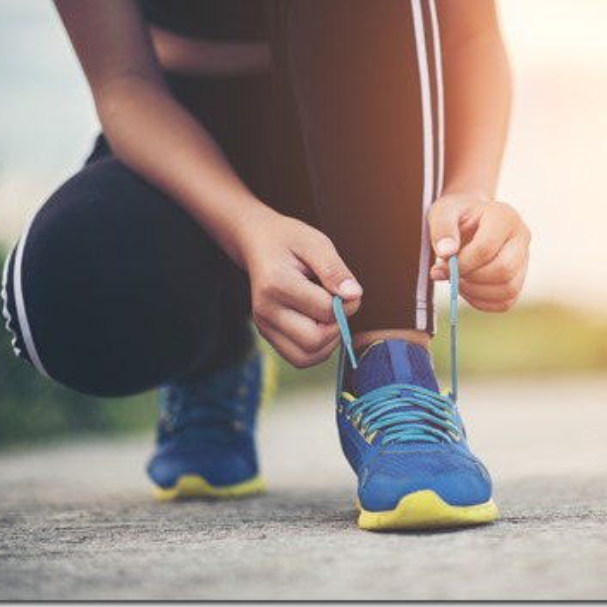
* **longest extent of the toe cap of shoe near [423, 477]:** 9 cm
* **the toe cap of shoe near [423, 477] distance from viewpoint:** 114 cm
